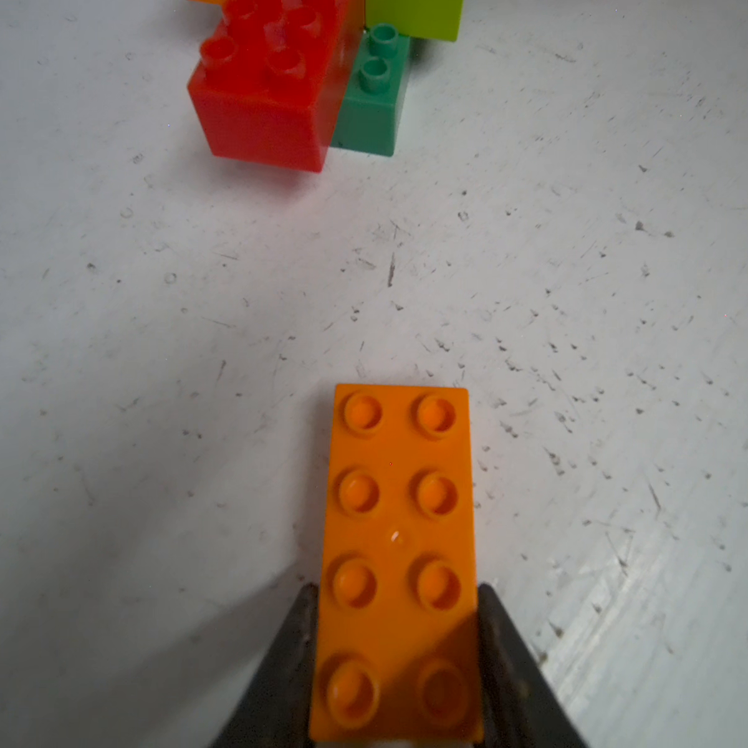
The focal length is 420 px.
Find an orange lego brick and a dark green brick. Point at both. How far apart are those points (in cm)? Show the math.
Orange lego brick: at (395, 650), depth ≈ 7.9 cm
Dark green brick: at (366, 126), depth ≈ 13.8 cm
Gap in the image plane ≈ 12.4 cm
Depth gap = 13.8 - 7.9 = 5.9 cm
Straight-line distance = √(gap in the image plane² + depth gap²) = √(12.4² + 5.9²) = 13.7 cm
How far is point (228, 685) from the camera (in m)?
0.093
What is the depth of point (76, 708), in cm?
9.0
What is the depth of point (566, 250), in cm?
13.8
